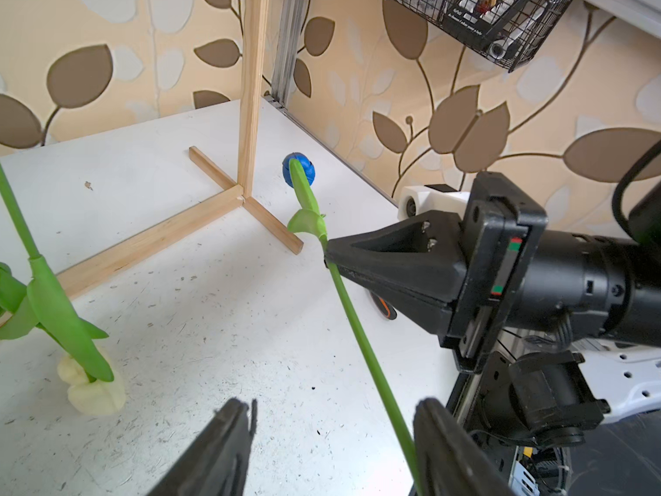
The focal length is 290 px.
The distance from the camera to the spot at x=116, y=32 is forty-seven centimetres.
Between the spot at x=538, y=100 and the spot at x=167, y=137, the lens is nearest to the spot at x=538, y=100.
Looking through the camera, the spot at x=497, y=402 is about thirty-eight centimetres away.
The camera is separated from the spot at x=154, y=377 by thirty-three centimetres.
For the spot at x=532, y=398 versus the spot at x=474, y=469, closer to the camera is the spot at x=474, y=469.
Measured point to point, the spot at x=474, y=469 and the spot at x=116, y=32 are sixty-six centimetres apart.
